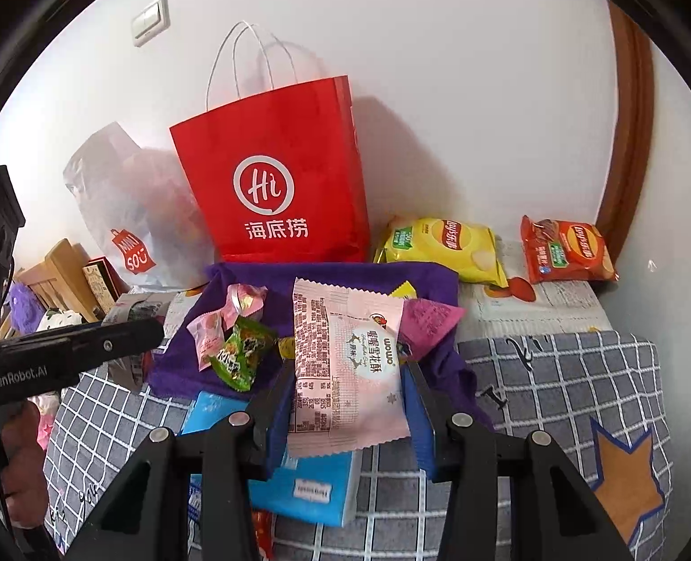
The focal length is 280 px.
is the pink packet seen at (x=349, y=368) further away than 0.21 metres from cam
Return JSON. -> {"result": false}
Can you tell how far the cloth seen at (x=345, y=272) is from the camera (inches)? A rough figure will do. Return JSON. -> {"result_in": 15}
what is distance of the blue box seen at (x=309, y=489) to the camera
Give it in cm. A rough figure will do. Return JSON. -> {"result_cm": 15}
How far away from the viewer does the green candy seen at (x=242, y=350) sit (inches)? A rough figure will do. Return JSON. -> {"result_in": 10}
